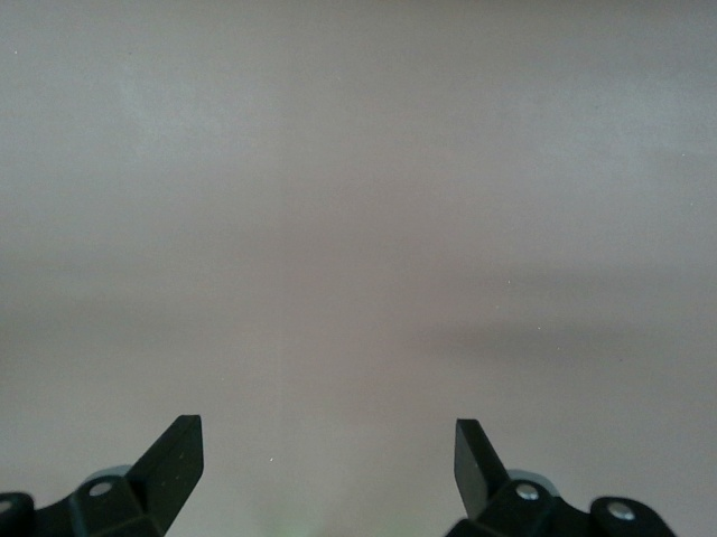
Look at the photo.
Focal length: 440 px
How far is pixel [380, 411] beyond pixel [314, 37] as seen from the camera?
[1] 3.1 centimetres
[2] 9.8 centimetres
[3] 5.5 centimetres
2
What's nearer the camera in this picture, pixel [603, 385] or pixel [646, 18]?
[1] pixel [603, 385]
[2] pixel [646, 18]
2
how far apart pixel [269, 349] and pixel [314, 37]
[1] 60.4 centimetres
[2] 40.2 centimetres
2
Tell me the distance from the viewpoint to pixel [465, 374].
[1] 59.8 centimetres
[2] 106.9 centimetres
[3] 191.0 centimetres
[4] 341.2 centimetres
1
What distance separates pixel [380, 411] from pixel [603, 385]?
[1] 56.1 centimetres
[2] 100.9 centimetres
[3] 31.2 centimetres
[4] 17.3 centimetres
3
Could you tell me how far apart pixel [465, 374] and pixel [25, 101] really are?
[1] 31.1 centimetres
[2] 66.8 centimetres
[3] 14.4 centimetres
[4] 143.5 centimetres
2
Pixel [25, 101] is how far from the camera?
[1] 248.3 centimetres
[2] 535.0 centimetres
[3] 53.5 centimetres
[4] 115.2 centimetres
3
